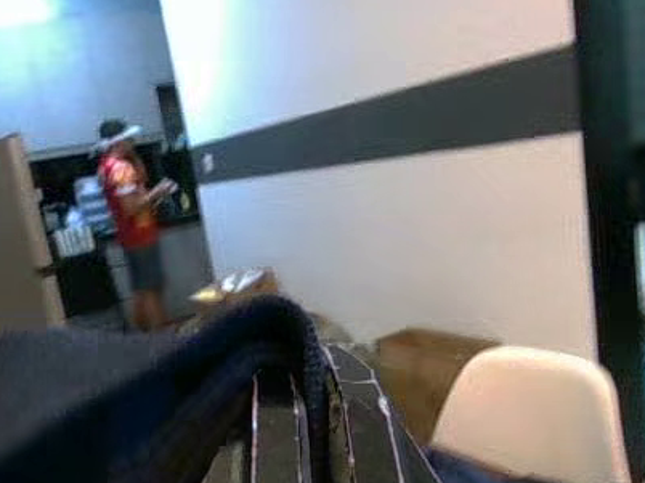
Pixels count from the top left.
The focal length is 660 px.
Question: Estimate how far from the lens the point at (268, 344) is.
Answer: It's about 0.089 metres away.

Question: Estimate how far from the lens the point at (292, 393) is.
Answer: It's about 0.082 metres away.

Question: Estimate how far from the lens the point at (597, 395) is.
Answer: It's about 0.776 metres away.

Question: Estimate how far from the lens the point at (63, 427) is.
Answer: It's about 0.093 metres away.

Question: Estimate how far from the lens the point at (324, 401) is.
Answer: It's about 0.082 metres away.

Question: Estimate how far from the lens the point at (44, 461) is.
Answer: It's about 0.093 metres away.

